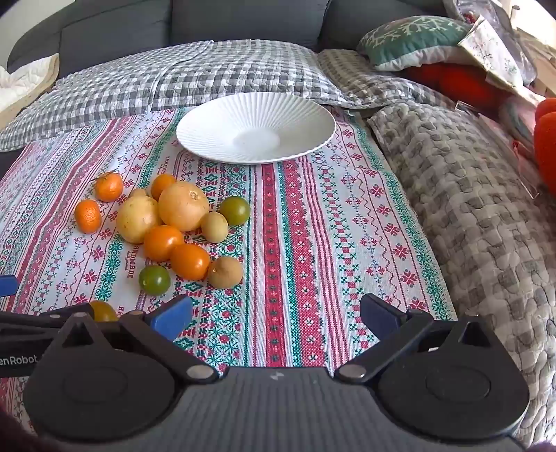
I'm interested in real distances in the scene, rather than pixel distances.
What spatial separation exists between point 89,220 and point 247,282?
0.187 m

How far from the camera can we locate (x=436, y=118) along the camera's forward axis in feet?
1.031

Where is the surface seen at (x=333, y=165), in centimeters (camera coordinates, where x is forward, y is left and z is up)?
(32.5, -7.5, 9.3)

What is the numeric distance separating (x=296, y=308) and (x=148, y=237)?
0.473 ft

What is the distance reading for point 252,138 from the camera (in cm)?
35.4

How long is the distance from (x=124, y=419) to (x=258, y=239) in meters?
0.211

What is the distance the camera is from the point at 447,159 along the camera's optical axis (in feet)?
0.863

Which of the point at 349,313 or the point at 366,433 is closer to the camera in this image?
the point at 366,433

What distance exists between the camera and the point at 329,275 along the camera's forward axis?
0.222 meters

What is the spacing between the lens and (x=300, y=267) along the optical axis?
22.6cm

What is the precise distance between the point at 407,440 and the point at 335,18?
40.15 inches

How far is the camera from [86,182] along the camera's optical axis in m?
0.291

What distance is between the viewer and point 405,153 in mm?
330

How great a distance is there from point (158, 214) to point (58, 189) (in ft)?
0.765

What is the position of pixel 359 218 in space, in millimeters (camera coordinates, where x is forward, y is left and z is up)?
(264, -88, 18)

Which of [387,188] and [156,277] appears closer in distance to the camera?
[156,277]

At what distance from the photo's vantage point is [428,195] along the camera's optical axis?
27.5 cm

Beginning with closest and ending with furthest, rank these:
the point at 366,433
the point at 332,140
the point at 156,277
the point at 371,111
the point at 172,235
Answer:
the point at 366,433, the point at 156,277, the point at 172,235, the point at 332,140, the point at 371,111

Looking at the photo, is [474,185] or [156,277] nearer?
[156,277]

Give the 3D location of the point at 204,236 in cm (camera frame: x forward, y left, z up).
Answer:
(23.8, 6.8, 0.0)

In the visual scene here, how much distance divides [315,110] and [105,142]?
362mm

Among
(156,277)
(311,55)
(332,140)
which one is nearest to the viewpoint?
(156,277)

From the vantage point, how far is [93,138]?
37.8 centimetres
